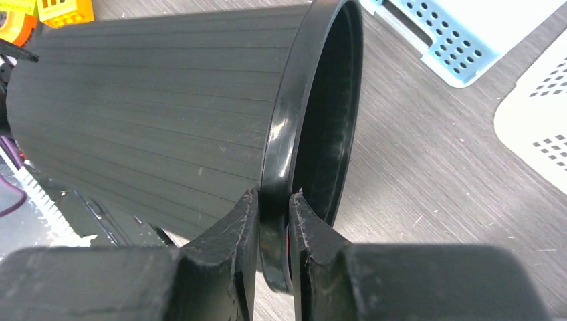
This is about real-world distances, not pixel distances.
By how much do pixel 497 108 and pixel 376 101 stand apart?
138 mm

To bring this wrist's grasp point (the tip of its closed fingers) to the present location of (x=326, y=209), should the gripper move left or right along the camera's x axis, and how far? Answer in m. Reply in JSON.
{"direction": "right", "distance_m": 0.047}

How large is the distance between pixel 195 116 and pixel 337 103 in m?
0.134

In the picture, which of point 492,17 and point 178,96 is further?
point 492,17

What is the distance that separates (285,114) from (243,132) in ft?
0.100

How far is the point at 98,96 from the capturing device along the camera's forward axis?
197 millimetres

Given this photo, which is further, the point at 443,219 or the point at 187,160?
the point at 443,219

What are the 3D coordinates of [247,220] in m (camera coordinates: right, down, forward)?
(-0.011, 0.020, 0.103)

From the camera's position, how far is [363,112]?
36.9 cm

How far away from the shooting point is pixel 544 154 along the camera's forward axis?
317 millimetres

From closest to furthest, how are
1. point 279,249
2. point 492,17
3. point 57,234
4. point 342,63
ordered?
point 279,249
point 342,63
point 492,17
point 57,234

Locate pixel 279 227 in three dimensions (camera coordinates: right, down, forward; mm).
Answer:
(0, 29, 133)

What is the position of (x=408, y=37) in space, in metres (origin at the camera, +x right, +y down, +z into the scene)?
(0.158, -0.155, 0.353)

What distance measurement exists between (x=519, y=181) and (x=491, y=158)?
4.0 cm

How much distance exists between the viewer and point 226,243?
0.081 m

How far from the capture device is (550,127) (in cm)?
29.1

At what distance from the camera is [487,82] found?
0.343 metres

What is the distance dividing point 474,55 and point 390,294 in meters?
0.348

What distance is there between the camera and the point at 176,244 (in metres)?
0.412

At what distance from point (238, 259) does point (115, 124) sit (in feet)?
0.545

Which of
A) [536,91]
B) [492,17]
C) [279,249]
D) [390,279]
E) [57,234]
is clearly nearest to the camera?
[390,279]

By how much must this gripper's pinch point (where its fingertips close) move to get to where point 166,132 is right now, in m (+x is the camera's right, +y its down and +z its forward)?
(-0.065, -0.037, 0.023)

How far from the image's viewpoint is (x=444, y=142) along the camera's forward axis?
13.78 inches

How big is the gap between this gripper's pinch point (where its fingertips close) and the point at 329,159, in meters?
0.133

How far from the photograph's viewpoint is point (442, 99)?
0.352 meters

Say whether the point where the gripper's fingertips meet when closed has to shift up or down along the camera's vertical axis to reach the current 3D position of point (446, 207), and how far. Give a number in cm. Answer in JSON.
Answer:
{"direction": "down", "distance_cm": 3.5}

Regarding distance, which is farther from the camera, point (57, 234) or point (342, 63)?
point (57, 234)
